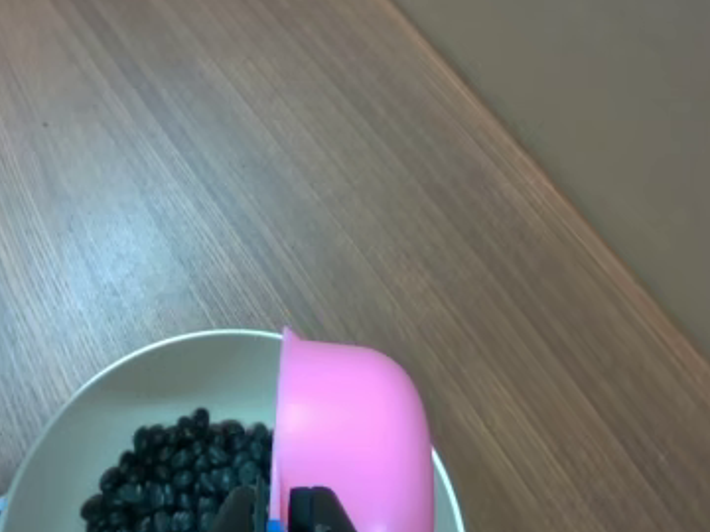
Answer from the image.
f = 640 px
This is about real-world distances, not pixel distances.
Straight-line distance, the spot at pixel (570, 81) to the spot at pixel (89, 383)?
approximately 37.4 cm

Assess if the spot at pixel (570, 81) is at a larger distance from the camera than the spot at pixel (89, 383). (Y/N)
Y

How far into the scene is the spot at pixel (705, 438), counting from the camera?
approximately 40.5 cm

